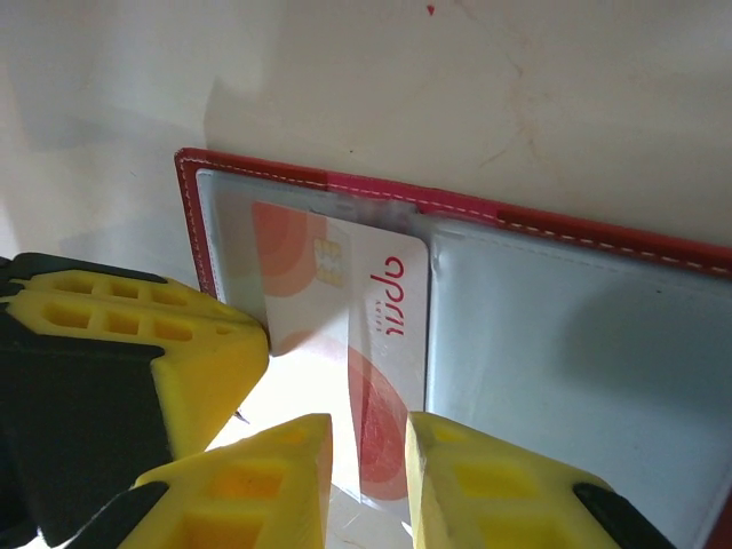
Question: distance point column 200, row 148 and point column 687, row 356
Report lengths in centimeters.
Answer: ~12.9 cm

Question: what is distance of point column 324, row 203 to the camera
Report lengths in centimeters.
Answer: ~10.4 cm

Question: I'm checking: point column 200, row 148 further than 7 cm from the camera?
Answer: Yes

Question: Range to point column 479, row 235 in centimeters?
Answer: ~8.5 cm

Question: depth from camera for point column 490, row 52
Report lengths in centimeters.
Answer: ~7.5 cm

Question: is point column 431, row 379 further away than 20 cm from cam
Answer: No

Question: Find the distance between point column 687, row 356 and the camera. Report lengths in centimeters.
Answer: ~7.1 cm

Question: What's the distance to point column 378, row 279 from the camera position in centimeters?
Answer: ~10.4 cm

